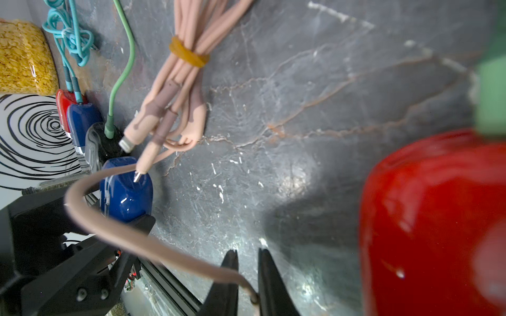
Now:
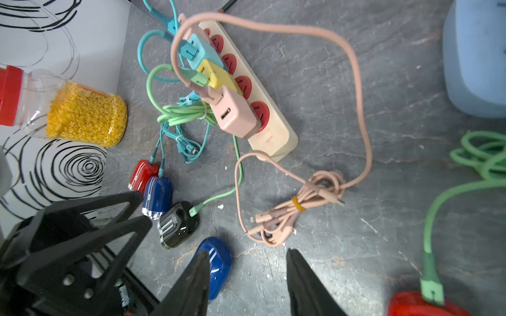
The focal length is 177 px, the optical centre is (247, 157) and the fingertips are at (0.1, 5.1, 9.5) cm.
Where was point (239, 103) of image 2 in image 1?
out of view
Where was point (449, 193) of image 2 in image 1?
out of view
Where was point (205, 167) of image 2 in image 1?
[109, 65]
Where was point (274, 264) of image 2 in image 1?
[200, 169]
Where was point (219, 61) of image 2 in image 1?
out of view
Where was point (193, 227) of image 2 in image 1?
[114, 151]
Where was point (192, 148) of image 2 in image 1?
[80, 39]
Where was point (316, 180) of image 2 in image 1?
out of view
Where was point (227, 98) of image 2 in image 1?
out of view
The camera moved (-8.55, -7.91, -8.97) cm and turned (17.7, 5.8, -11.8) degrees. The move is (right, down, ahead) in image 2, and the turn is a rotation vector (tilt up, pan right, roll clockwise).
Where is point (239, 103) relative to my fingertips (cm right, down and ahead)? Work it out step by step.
In image 1: out of view, so can't triangulate
Depth ≈ 17.4 cm
Right of the camera ≈ -0.8 cm
Down from the camera ≈ -4.9 cm
From the fingertips = (right, down, depth) − fingertips = (-0.8, -4.9, 17.4) − (0.1, 5.1, 9.5) = (-0.9, -10.0, 7.9) cm
Between the fingers? no
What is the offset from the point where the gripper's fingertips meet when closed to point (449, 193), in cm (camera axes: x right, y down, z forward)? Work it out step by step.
In image 1: out of view, so can't triangulate
Depth ≈ 13.2 cm
Right of the camera ≈ 15.1 cm
Down from the camera ≈ 2.5 cm
From the fingertips = (right, down, depth) − fingertips = (15.1, 2.5, 13.2) − (0.1, 5.1, 9.5) = (15.0, -2.6, 3.7) cm
Between the fingers? no
